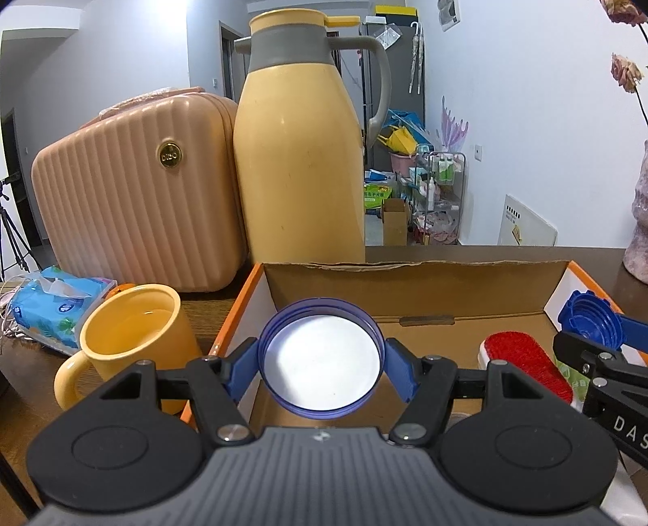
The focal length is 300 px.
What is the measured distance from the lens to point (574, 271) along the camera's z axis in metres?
0.23

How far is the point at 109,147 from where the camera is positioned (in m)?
0.25

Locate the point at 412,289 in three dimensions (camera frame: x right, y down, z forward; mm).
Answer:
(84, 18, 276)

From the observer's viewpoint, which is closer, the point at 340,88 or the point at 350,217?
the point at 340,88

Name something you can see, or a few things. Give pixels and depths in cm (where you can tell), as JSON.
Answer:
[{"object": "open cardboard box", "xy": [405, 283], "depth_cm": 27.4}, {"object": "yellow mug", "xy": [130, 344]}, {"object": "blue tissue pack", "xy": [53, 308]}, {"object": "peach ribbed case", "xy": [134, 194], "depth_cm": 27.5}, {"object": "tall yellow thermos jug", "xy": [300, 162], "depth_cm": 26.8}, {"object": "red-bristled brush", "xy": [523, 364]}]

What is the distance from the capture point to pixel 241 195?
305 millimetres

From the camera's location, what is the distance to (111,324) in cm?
22.0

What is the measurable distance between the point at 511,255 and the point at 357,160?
0.28 meters

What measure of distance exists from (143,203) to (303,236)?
180mm

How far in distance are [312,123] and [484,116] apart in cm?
153.9

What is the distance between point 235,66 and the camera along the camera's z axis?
3052 millimetres

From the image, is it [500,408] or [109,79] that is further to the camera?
[109,79]

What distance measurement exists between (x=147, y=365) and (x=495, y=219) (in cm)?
160.3

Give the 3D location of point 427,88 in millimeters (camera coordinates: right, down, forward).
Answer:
(924, -1611, 2216)

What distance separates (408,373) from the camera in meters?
0.11

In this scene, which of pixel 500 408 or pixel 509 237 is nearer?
pixel 500 408

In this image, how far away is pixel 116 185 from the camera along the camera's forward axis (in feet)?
0.88

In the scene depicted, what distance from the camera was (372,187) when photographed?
2.53 metres
